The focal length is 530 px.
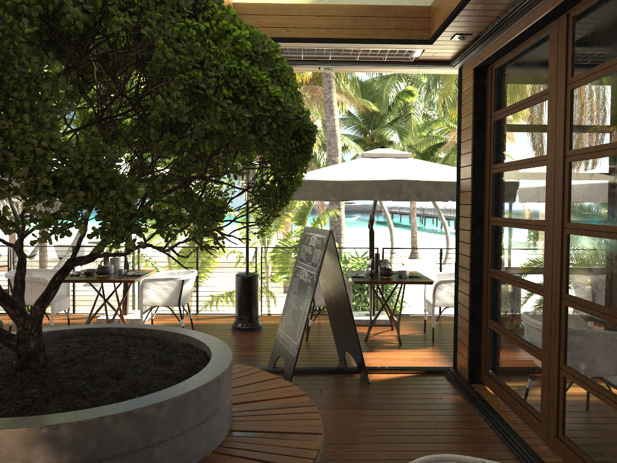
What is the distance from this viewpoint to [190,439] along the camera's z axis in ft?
7.34

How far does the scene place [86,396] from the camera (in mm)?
2227

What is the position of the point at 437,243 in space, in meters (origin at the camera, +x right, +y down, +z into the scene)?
(12.95, 2.27, 53.76)

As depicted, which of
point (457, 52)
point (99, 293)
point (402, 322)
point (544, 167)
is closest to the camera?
point (544, 167)

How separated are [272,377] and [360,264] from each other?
895 cm

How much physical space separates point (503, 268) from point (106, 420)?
3.40 meters

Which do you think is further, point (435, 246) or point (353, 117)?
point (435, 246)

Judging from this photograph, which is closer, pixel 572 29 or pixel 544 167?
pixel 572 29

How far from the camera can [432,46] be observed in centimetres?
457

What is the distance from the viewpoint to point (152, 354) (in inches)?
110

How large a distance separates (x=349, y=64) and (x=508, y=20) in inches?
63.9

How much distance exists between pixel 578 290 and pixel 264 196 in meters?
2.18

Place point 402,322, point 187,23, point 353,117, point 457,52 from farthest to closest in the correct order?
point 353,117
point 402,322
point 457,52
point 187,23

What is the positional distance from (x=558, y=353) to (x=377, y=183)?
2.48 meters

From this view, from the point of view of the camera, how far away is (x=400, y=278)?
6274 millimetres

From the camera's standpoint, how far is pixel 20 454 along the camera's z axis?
73.0 inches

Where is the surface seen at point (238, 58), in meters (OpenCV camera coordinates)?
(-0.24, -0.57, 1.88)

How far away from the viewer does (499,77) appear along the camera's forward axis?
4522mm

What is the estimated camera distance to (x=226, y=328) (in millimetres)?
6886

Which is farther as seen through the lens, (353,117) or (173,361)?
(353,117)

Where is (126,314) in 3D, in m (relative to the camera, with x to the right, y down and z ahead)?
(-2.46, 1.26, 7.24)

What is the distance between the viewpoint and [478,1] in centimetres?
354

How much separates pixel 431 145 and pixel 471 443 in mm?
35150
